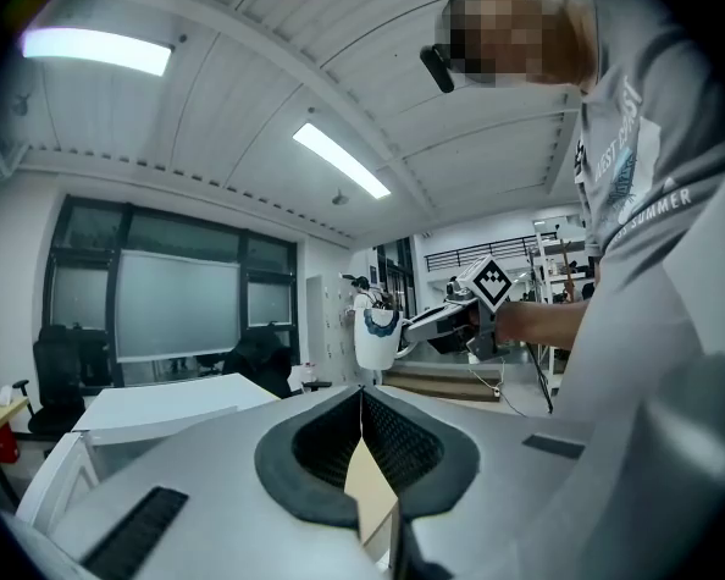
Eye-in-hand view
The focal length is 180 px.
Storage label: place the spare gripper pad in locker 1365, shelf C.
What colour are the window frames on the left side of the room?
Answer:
Black or very dark
Tell me if the surface at (399,155) is beyond 0.7 m from the camera. True or false?
Answer:
true
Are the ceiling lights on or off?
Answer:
Switched on
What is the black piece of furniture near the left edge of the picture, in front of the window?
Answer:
Chair
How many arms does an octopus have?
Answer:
An octopus has eight arms.
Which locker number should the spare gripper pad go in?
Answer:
The spare gripper pad should go in locker 1365.
